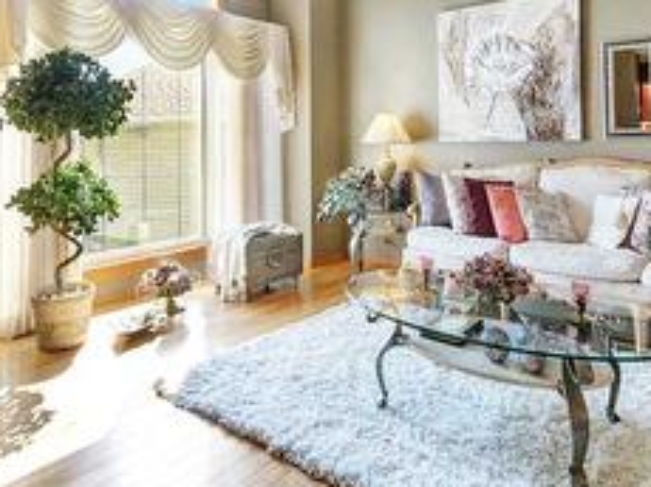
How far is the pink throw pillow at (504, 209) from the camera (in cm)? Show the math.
Edges: (499, 183), (514, 243)
Real span ≈ 40.4 cm
Apparent span = √((514 - 499)² + (243 - 183)²) = 62 px
Focal length ≈ 540 px
Distance = focal length · real span / apparent span = 540 · 40.4 / 62 = 351.9 cm
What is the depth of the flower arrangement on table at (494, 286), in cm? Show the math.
Edges: (455, 280), (532, 280)
Real span ≈ 32.1 cm
Apparent span = 532 - 455 = 77 px
Distance = focal length · real span / apparent span = 540 · 32.1 / 77 = 225.1 cm
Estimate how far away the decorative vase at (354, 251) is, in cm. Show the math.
Edges: (356, 225), (354, 273)
Real span ≈ 37.4 cm
Apparent span = √((356 - 354)² + (273 - 225)²) = 48 px
Distance = focal length · real span / apparent span = 540 · 37.4 / 48 = 420.8 cm
